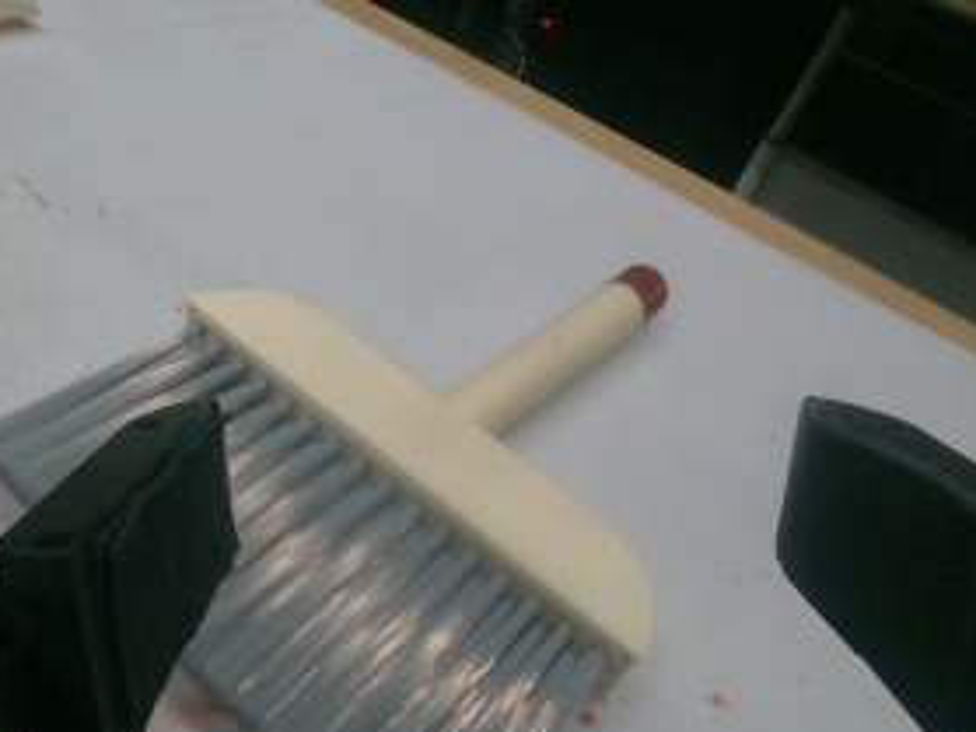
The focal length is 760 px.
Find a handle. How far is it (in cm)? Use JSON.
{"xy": [512, 387], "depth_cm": 24.2}
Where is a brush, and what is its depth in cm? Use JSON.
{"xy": [428, 618], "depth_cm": 18.0}
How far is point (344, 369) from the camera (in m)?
0.220
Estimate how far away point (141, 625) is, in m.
0.074
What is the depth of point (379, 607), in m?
0.179
